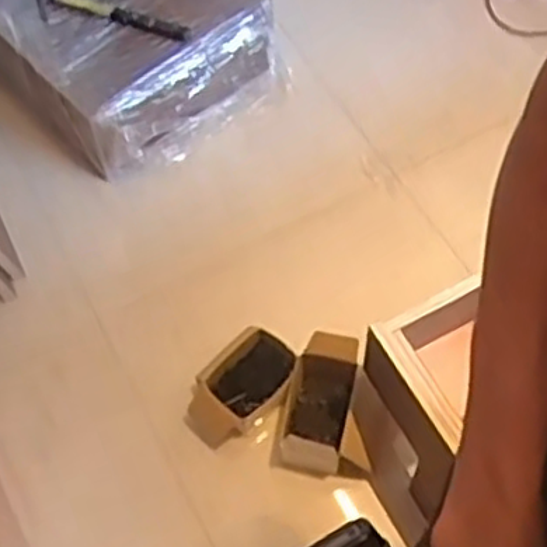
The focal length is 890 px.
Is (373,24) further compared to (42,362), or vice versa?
(373,24)

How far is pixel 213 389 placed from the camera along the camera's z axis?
143.5 cm

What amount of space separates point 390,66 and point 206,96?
1.377 ft

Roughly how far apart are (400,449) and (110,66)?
82.3 cm

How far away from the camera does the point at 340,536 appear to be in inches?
20.02

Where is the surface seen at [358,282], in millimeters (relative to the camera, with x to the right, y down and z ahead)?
(162, 17, 1696)

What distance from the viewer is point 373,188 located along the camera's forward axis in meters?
1.694

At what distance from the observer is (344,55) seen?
180.6cm

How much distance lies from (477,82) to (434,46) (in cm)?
11.9

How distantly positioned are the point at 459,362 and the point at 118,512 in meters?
0.605

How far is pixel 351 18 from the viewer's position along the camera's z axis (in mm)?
1805

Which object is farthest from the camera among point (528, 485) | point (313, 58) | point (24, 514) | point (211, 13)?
point (313, 58)

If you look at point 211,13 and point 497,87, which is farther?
point 497,87

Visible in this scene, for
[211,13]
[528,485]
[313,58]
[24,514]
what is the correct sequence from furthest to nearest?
1. [313,58]
2. [211,13]
3. [24,514]
4. [528,485]

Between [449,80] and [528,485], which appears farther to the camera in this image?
[449,80]

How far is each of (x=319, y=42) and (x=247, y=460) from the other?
85.0cm

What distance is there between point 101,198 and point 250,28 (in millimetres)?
420

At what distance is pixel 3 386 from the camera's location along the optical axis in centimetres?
154.5

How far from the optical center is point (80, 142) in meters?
1.744

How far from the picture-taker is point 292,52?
1759mm

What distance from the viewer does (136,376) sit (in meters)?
1.615

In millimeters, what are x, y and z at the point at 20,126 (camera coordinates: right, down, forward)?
(-472, -275, 1682)

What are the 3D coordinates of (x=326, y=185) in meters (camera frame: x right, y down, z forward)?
(0.107, -0.178, 1.799)
